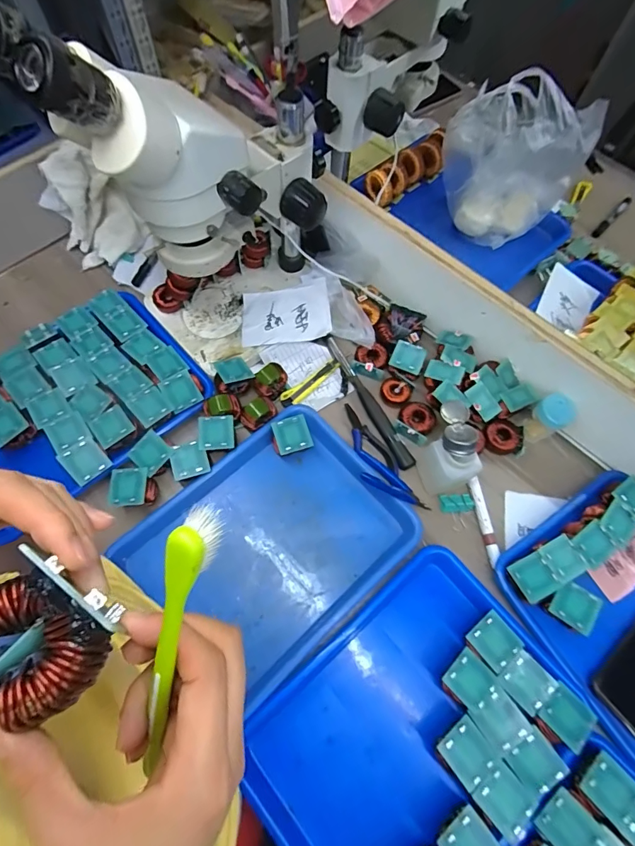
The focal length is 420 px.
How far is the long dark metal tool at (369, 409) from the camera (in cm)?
61.4
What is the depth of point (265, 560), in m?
0.491
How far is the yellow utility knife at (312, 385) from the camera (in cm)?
62.2
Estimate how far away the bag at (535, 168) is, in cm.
67.0
